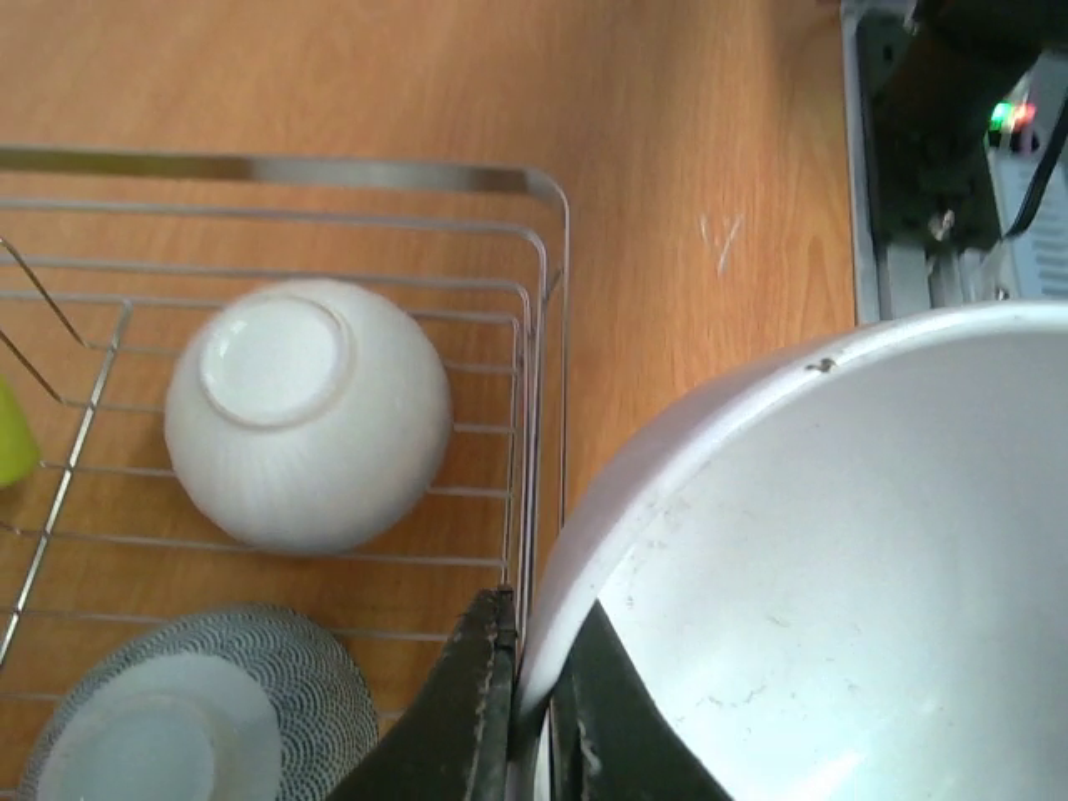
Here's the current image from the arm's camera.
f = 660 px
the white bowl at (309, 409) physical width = 10.8 centimetres
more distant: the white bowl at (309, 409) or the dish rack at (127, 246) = the dish rack
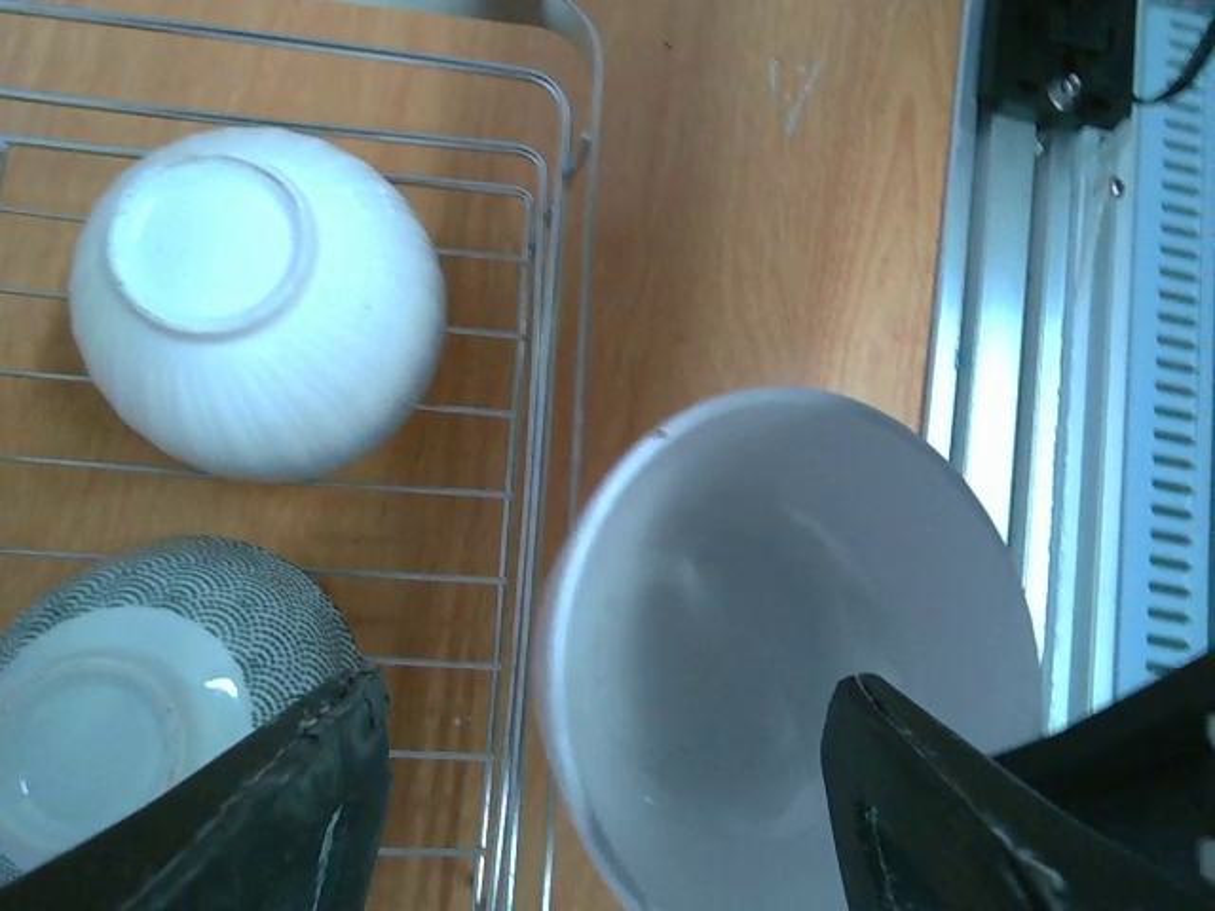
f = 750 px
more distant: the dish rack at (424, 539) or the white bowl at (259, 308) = the dish rack
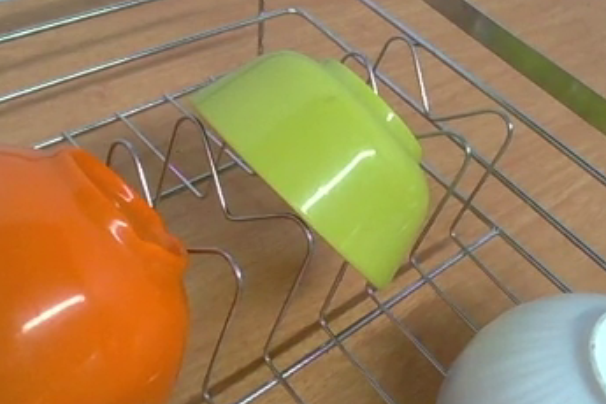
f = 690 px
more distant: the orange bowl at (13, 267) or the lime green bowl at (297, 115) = the lime green bowl
